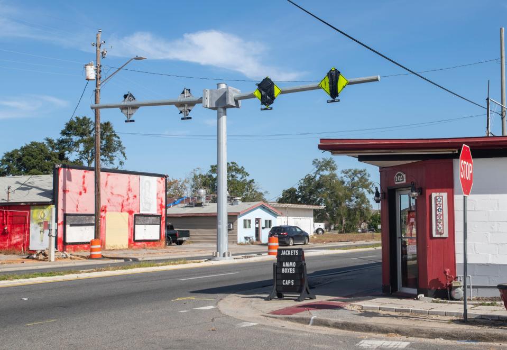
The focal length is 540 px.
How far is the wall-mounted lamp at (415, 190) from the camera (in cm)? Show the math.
Edge pixels: (414, 182), (414, 199)
Physical span ≈ 34.4 cm
Span in pixels = 199 - 182 = 17 px
Depth = focal length × physical span / span in pixels = 540 × 34.4 / 17 = 1092.7 cm
